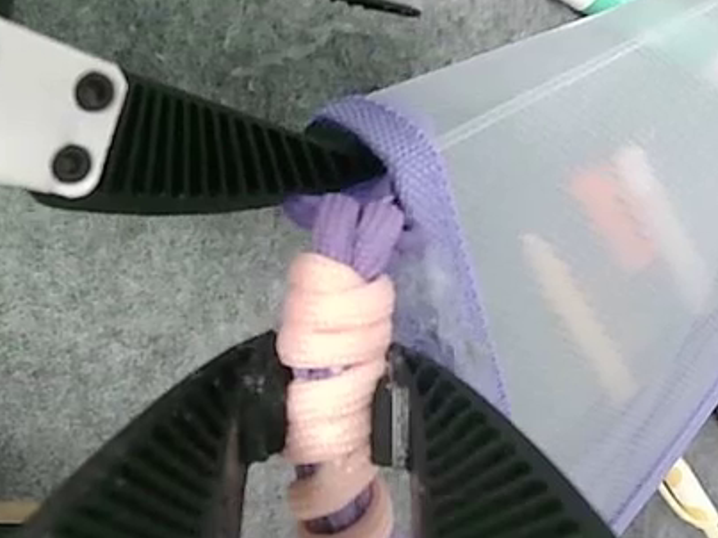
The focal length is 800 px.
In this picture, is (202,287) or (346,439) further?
(202,287)

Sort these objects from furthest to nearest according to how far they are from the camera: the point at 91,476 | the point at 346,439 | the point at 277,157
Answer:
the point at 277,157 → the point at 346,439 → the point at 91,476

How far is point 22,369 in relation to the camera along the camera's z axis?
250mm

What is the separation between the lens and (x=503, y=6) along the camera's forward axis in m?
0.27

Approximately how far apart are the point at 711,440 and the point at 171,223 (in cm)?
21.0

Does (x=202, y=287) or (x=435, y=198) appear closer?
(x=435, y=198)

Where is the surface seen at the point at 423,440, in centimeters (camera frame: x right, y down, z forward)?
(0.9, 2.3, 10.8)

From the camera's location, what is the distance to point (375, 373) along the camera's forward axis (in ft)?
0.38

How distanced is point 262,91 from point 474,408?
16.9cm

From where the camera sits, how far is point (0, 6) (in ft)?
0.35

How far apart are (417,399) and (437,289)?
0.04 metres

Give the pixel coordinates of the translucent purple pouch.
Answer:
(690,125)

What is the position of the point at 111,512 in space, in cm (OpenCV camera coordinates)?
(-2.6, 2.6, 8.8)

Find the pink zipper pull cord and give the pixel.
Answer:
(335, 312)

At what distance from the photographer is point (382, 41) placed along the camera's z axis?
26.0cm

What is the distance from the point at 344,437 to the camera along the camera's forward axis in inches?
4.39

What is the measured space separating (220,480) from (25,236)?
0.569 ft

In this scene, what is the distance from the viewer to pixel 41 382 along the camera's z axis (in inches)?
9.90

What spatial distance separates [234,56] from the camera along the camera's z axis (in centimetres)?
25.1
